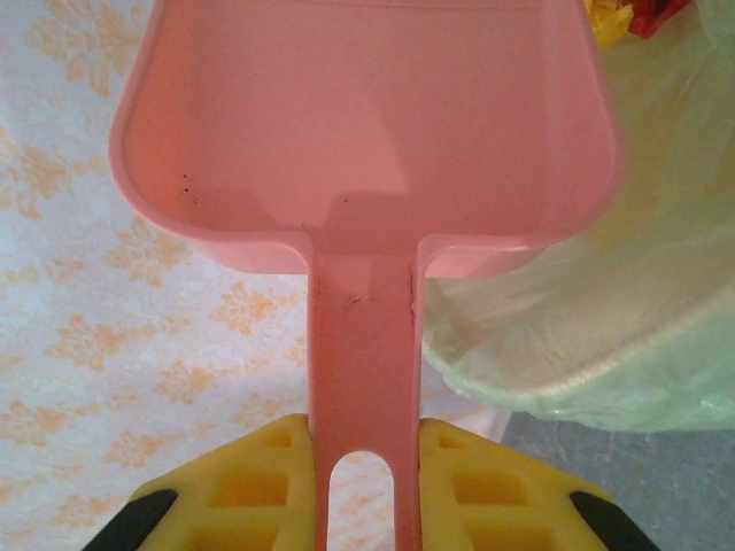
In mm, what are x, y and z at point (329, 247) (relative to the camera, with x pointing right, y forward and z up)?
(-13, 138, 7)

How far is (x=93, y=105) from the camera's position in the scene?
0.27m

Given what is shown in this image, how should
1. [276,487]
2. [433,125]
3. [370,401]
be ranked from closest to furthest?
[276,487], [370,401], [433,125]

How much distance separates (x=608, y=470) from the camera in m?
0.50

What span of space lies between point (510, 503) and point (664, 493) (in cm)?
48.8

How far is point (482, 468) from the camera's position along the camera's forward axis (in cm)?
6.9

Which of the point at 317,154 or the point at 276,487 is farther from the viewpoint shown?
the point at 317,154

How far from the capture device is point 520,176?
14.1cm

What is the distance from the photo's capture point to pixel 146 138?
12.9 cm

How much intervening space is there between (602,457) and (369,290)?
0.52m

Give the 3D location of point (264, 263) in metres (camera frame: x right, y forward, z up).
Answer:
(-0.028, 0.118, 0.002)

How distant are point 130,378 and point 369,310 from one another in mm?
362

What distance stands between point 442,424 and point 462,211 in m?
0.07

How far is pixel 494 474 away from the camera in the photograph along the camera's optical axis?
69 millimetres

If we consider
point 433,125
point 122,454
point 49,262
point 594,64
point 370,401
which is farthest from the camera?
point 122,454

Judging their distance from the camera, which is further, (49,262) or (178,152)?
(49,262)

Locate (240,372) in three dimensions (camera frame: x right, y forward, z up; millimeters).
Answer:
(-128, 435, -98)

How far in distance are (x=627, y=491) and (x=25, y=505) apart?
0.60 metres

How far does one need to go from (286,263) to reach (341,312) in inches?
0.92

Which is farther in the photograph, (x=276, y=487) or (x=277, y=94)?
(x=277, y=94)

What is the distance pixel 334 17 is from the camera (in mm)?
155

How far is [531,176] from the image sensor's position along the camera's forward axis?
14.1 centimetres

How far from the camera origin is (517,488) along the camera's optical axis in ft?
0.22
